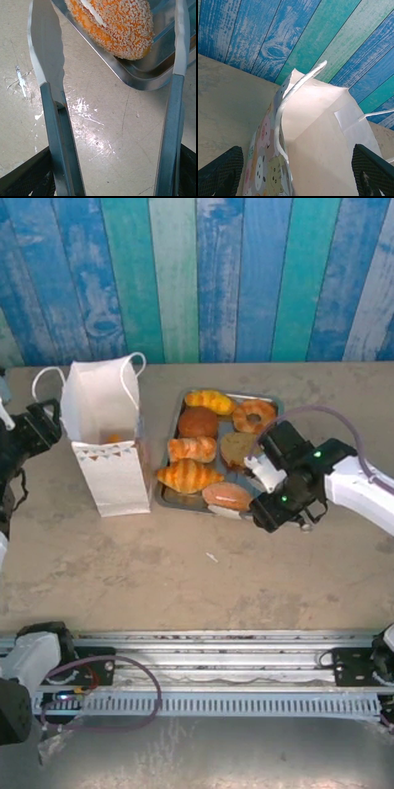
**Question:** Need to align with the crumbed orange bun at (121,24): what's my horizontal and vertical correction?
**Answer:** 0.2 inches right, 2.6 inches up

